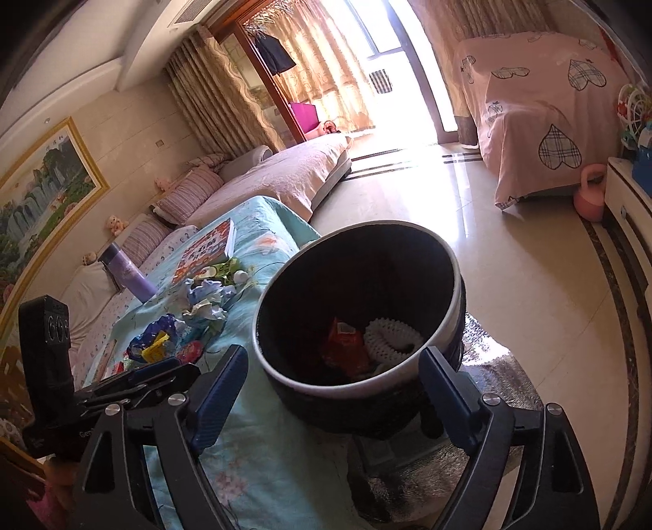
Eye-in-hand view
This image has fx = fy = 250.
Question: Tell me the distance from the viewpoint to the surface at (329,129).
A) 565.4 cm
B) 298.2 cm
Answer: B

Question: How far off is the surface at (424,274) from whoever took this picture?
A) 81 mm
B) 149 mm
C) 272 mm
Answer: C

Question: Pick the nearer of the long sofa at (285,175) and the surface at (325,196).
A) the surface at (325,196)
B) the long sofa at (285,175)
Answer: B

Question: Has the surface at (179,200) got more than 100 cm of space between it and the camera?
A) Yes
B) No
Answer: A

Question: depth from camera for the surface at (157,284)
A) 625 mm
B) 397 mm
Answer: A

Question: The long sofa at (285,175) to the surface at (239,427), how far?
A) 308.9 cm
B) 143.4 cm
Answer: B

